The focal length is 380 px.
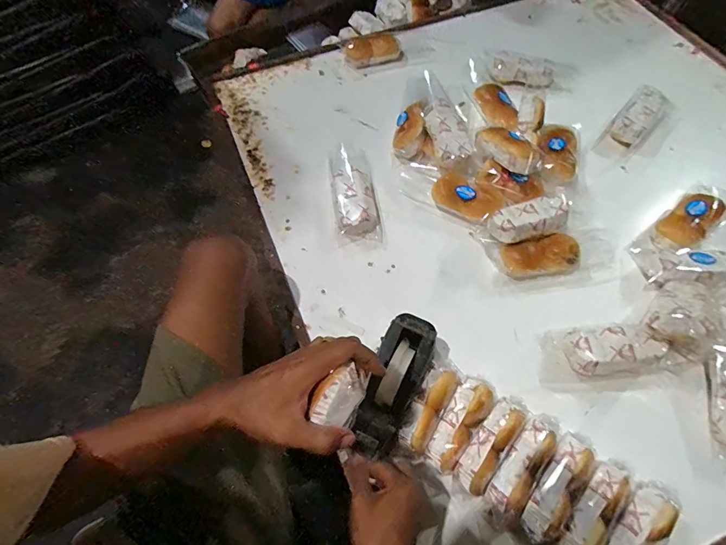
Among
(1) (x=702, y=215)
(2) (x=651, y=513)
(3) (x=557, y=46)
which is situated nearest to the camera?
(2) (x=651, y=513)

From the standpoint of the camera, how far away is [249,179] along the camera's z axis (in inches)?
31.28

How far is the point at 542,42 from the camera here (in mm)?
928

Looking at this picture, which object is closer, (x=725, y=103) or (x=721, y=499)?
(x=721, y=499)

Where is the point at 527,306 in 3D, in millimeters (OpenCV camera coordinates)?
(287, 60, 657)

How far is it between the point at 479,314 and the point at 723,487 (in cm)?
40.1

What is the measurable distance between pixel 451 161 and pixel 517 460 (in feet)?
1.678

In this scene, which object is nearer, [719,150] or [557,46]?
[719,150]

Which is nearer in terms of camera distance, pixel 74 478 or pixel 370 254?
pixel 74 478

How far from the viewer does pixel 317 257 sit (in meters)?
0.713

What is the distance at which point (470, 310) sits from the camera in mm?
657

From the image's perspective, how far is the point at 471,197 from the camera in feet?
2.327

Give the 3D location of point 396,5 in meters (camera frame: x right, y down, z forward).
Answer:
(0.093, -0.732, 1.033)

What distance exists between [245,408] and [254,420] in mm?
14

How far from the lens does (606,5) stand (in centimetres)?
104.3

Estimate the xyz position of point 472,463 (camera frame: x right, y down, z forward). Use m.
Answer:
(0.146, 0.255, 0.501)

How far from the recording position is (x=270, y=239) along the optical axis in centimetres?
72.7

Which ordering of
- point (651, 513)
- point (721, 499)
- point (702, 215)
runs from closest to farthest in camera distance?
1. point (651, 513)
2. point (721, 499)
3. point (702, 215)

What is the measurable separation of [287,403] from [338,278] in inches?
14.99

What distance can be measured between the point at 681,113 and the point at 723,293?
452mm

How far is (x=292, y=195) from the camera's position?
0.767 metres

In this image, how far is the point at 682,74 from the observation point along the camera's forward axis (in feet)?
2.861

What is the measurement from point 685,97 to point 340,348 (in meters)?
1.007
